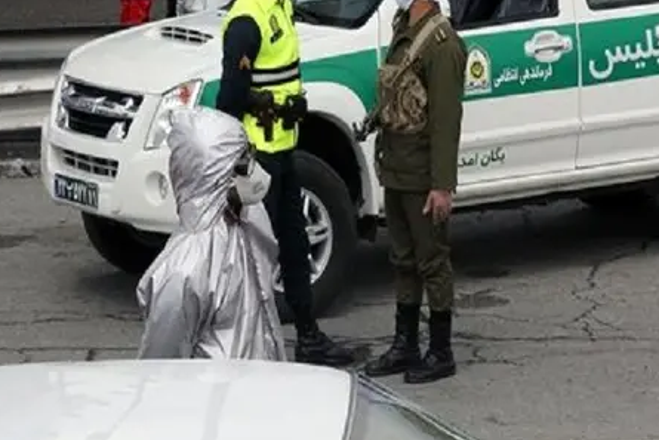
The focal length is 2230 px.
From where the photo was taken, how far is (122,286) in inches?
451

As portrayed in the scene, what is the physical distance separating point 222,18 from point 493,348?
2.36 m

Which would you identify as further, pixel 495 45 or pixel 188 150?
pixel 495 45

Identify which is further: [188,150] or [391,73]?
[391,73]

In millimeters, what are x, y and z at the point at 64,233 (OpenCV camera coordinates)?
(-1501, 75, 12564)

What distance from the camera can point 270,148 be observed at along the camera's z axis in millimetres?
10047

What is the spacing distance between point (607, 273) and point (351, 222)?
158 centimetres

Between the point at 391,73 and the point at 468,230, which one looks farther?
the point at 468,230

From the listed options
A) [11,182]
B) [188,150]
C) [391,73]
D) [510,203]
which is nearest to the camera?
[188,150]

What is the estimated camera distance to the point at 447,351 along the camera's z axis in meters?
9.82

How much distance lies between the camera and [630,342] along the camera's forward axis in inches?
407

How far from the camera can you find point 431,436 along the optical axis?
5.04m

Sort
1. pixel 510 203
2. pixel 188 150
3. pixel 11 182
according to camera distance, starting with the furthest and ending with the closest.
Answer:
1. pixel 11 182
2. pixel 510 203
3. pixel 188 150

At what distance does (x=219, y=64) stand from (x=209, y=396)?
19.6ft

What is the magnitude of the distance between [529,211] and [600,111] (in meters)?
1.83

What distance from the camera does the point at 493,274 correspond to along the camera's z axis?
11.6 m

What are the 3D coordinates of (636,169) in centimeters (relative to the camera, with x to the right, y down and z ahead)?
(156, -26, 1141)

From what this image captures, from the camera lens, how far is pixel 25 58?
15056 mm

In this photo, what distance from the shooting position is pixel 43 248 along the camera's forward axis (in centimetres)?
1225

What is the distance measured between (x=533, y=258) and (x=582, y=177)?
782mm

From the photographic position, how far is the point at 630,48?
36.9ft

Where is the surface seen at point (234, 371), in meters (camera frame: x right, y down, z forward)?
(-0.22, 0.35, 5.09)

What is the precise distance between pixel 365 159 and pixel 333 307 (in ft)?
2.49
